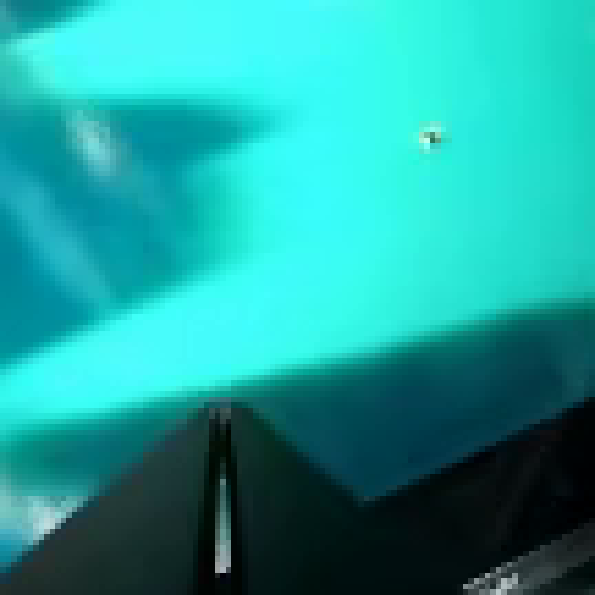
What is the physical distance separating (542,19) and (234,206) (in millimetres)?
128

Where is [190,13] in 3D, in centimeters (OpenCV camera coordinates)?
(-3.2, -8.5, 39.5)

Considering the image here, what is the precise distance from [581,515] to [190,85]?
0.667 feet

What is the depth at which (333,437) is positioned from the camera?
42.5 centimetres

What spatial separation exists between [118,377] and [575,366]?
16.3cm

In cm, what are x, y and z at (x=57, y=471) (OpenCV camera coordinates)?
(-7.0, 5.1, 38.6)

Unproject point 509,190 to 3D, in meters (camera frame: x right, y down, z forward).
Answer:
(0.070, -0.036, 0.446)

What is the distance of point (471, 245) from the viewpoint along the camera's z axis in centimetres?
44.1

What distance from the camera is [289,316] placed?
415mm

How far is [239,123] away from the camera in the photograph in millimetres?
403

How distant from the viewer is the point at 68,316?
384mm

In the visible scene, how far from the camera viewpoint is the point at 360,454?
0.429 meters

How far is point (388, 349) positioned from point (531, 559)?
3.65 inches

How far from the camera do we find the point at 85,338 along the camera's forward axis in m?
0.387

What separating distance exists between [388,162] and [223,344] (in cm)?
8.0

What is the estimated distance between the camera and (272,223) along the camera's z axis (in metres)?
0.410

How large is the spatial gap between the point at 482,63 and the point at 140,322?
0.471ft

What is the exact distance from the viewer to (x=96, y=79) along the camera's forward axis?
0.383 m
